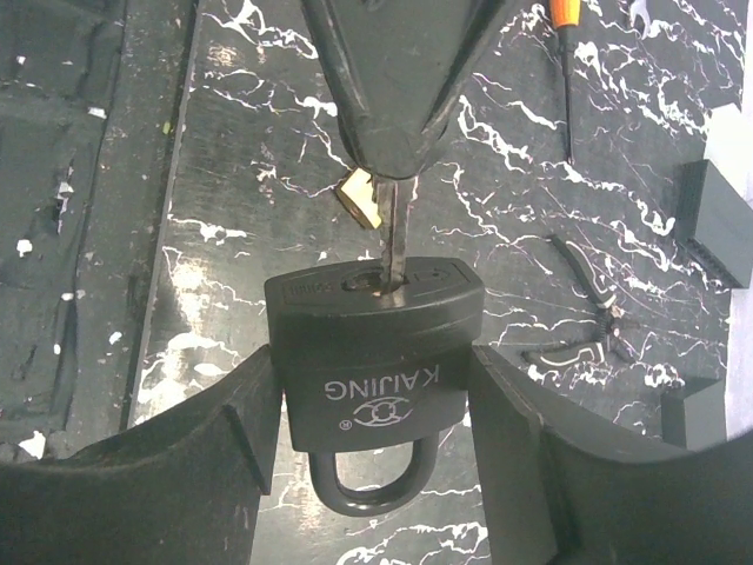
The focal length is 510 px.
Edge to edge, how wide is the black padlock? (Unit: cm) Answer in JSON.
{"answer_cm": 4.8}
